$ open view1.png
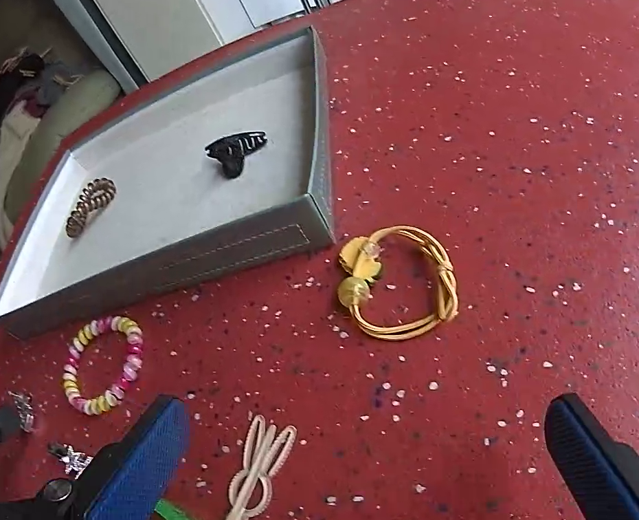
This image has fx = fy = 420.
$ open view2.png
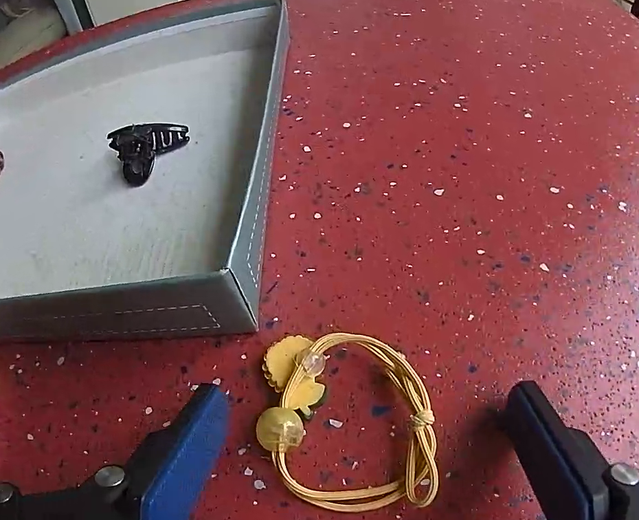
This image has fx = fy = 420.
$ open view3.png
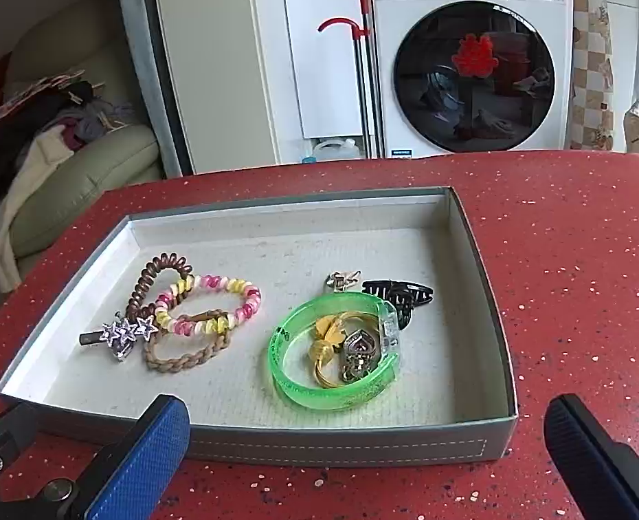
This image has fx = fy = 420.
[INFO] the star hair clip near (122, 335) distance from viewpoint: 10.2 in
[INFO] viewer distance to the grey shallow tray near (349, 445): 6.4 in
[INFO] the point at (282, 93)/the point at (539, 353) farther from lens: the point at (282, 93)
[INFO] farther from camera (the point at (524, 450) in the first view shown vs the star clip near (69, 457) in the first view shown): the star clip near (69, 457) in the first view shown
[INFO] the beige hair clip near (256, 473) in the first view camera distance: 6.1 in
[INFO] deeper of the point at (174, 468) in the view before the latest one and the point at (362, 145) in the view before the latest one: the point at (362, 145) in the view before the latest one
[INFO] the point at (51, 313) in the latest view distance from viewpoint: 10.3 in
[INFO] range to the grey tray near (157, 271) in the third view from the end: 8.7 in
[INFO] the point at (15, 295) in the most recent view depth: 14.2 in
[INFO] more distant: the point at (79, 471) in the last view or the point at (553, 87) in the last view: the point at (553, 87) in the last view
